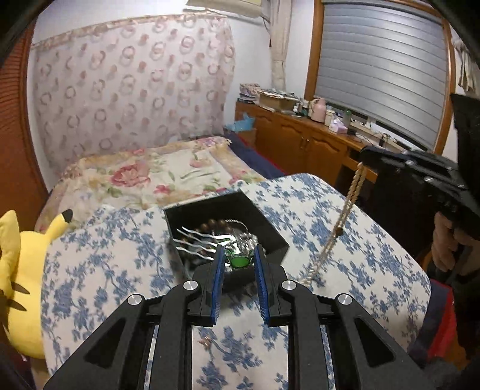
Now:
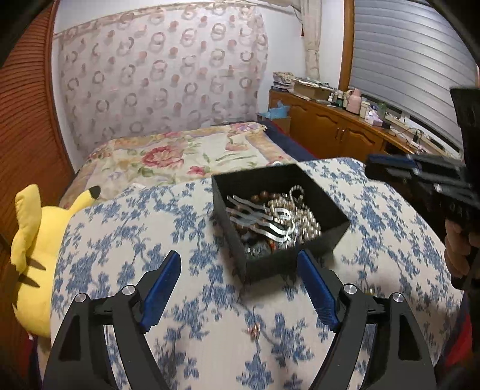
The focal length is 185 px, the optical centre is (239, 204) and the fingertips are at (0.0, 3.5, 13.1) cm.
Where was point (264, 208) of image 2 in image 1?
[211, 236]
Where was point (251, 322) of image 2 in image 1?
[203, 335]
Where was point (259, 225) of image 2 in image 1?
[206, 251]
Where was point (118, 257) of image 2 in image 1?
[93, 282]
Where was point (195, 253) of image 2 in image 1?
[155, 277]
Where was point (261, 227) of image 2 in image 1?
[208, 253]
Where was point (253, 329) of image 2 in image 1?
[205, 340]
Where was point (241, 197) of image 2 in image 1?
[189, 228]
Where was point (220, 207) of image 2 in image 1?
[171, 237]
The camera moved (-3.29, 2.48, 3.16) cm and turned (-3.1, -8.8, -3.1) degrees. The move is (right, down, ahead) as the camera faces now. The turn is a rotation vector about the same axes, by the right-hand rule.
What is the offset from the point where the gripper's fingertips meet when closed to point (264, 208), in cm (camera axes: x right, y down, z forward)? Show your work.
Match in image 1: (211, 236)
Lens distortion: small
With the camera's turn undone = (211, 236) rotated by (3.1, 8.8, 3.1) degrees = (238, 225)
Disparity in x = 238 - 264 = -26 px
Pixels from centre = 238 - 239 = -1 px
Depth = (focal length * move right - pixels from centre * move ahead) / disparity = (185 * (-3.29) - (-1) * 3.16) / (-26) = (-608.65 - (-3.16)) / (-26) = -605.49 / (-26) = 23.3 cm
Right of the camera = (x - centre x) * depth / focal length = (264 - 239) * 23.3 / 185 = 3.1 cm
Down from the camera = (y - centre y) * depth / focal length = (208 - 204) * 23.3 / 185 = 0.5 cm
Offset = (right, down, depth) - fingertips = (3.1, 0.5, 23.3) - (0.0, 3.5, 13.1) = (3.1, -3.0, 10.2) cm
Would closing now pinch that exact spot? no
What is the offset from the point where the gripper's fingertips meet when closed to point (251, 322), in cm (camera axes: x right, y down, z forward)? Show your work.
Match in image 1: (203, 335)
Lens distortion: too large to triangulate
Depth ~ 15.2 cm
Right of the camera ~ 1.1 cm
Down from the camera ~ 11.5 cm
Offset = (right, down, depth) - fingertips = (1.1, 11.5, 15.2) - (0.0, 3.5, 13.1) = (1.1, 8.0, 2.1) cm
Would closing now pinch that exact spot? no
